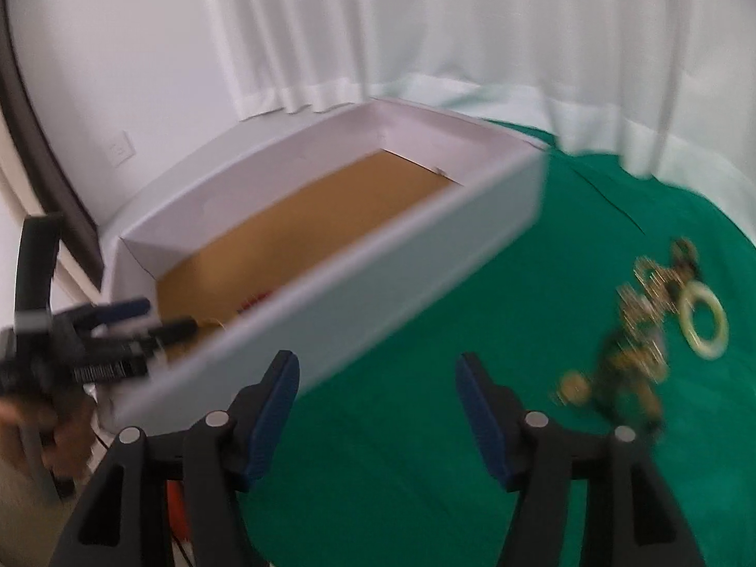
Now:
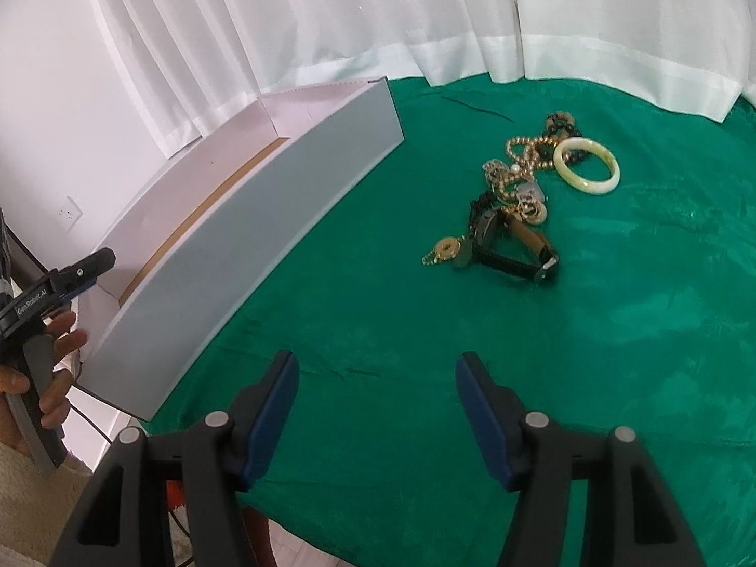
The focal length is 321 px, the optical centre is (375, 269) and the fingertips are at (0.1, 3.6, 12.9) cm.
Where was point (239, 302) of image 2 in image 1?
[328, 373]
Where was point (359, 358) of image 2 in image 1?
[466, 492]
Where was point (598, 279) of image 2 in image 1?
[686, 455]
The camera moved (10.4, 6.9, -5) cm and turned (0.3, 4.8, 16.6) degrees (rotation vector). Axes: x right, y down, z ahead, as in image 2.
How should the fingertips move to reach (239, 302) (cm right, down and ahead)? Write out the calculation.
In image 1: (328, 373)
Lens distortion: too large to triangulate
Depth by eye: about 31.5 cm
Right of the camera: about -14.3 cm
Down from the camera: about 3.4 cm
From the fingertips = (right, down, depth) - fingertips = (-14.3, 3.4, 31.5) - (0.1, 3.6, 12.9) = (-14.4, -0.2, 18.6) cm
Between the fingers? no
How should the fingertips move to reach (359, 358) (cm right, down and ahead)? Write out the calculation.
In image 1: (466, 492)
Lens distortion: too large to triangulate
Depth by eye: about 23.6 cm
Right of the camera: about -1.2 cm
Down from the camera: about 6.7 cm
From the fingertips = (right, down, depth) - fingertips = (-1.2, 6.7, 23.6) - (0.1, 3.6, 12.9) = (-1.3, 3.1, 10.7) cm
Between the fingers? no
